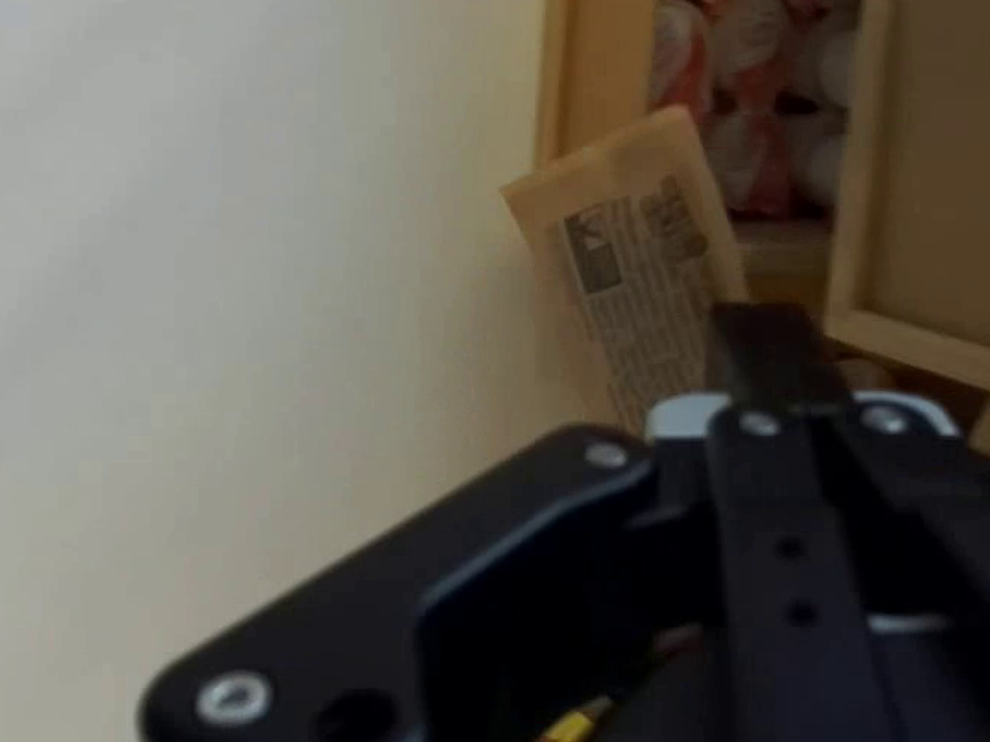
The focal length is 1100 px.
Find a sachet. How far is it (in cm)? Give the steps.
Location: (625, 233)
Opposite edges: (547, 306), (736, 241)
Apparent span = √((736 - 547)² + (306 - 241)²) = 200 px
Actual span ≈ 3.4 cm
Distance = focal length × actual span / apparent span = 1100 × 3.4 / 200 = 18.7 cm
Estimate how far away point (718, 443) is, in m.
0.124
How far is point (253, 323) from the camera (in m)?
0.319
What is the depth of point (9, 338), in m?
0.282
